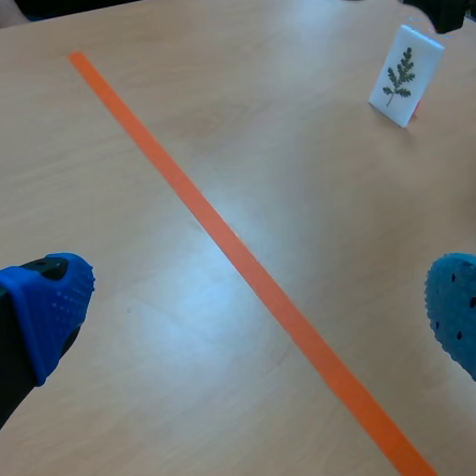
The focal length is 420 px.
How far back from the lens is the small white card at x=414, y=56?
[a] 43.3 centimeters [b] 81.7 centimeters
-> [a]
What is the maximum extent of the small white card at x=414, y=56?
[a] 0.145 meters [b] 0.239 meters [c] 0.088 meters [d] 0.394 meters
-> [c]
